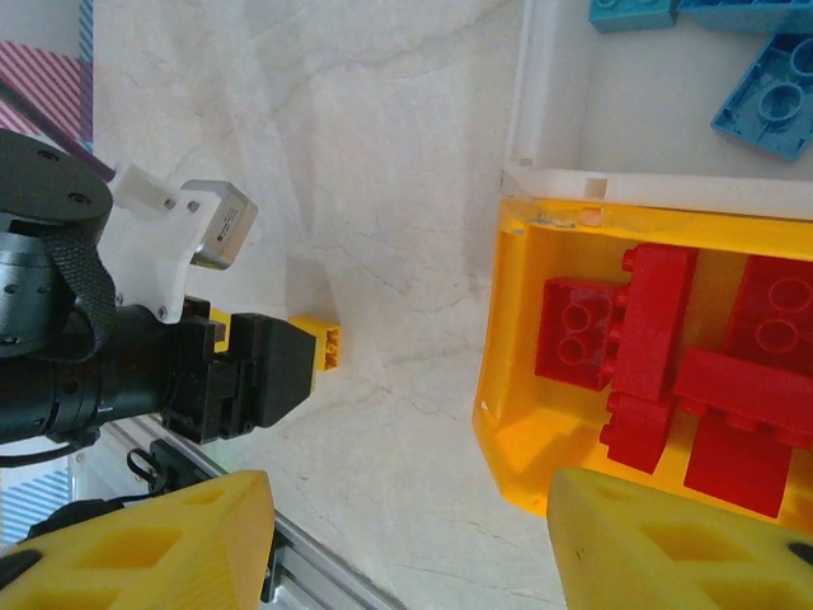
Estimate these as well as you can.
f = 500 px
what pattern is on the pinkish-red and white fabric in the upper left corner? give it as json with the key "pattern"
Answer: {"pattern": "diagonal stripes"}
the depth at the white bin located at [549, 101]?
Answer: 20.9 cm
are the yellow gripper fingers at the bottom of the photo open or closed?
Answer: the yellow gripper fingers are open, with a wide gap between them.
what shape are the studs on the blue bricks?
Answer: the studs on the blue bricks are round.
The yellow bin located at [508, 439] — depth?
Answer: 22.4 cm
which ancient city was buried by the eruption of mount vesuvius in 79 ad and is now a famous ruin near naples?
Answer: pompeii
